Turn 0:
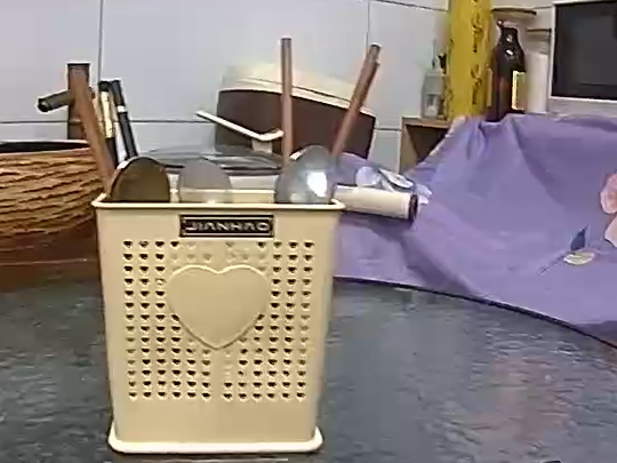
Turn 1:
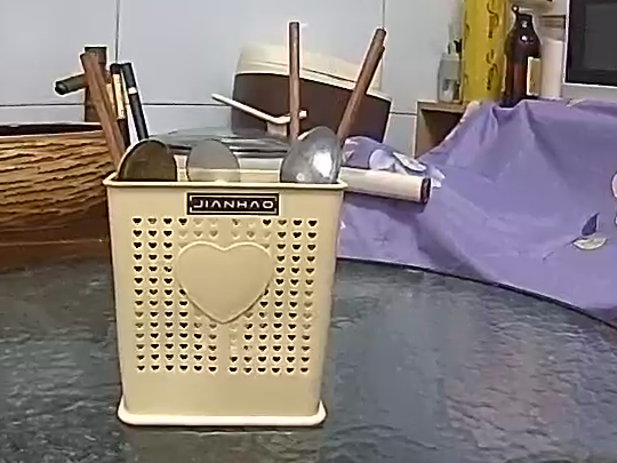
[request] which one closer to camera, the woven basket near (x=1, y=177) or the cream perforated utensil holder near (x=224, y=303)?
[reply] the cream perforated utensil holder
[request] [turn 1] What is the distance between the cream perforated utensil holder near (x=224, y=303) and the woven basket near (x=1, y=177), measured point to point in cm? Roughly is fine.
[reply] approximately 64 centimeters
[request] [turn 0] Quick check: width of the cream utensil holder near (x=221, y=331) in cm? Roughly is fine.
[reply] approximately 13 centimeters
